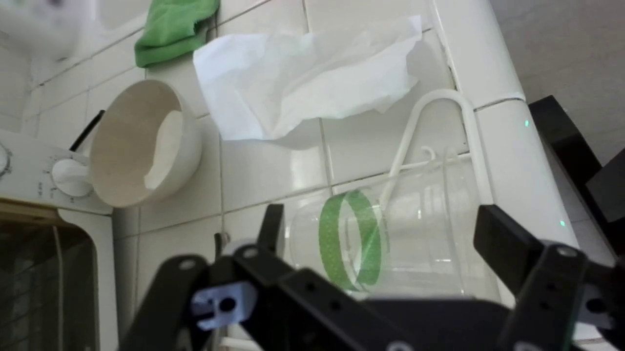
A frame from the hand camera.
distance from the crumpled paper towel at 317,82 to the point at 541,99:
101.2 cm
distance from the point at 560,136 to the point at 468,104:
95.2 cm
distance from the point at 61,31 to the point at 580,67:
131.9 cm
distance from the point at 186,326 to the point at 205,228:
27.2 cm
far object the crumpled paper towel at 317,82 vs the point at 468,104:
the crumpled paper towel at 317,82
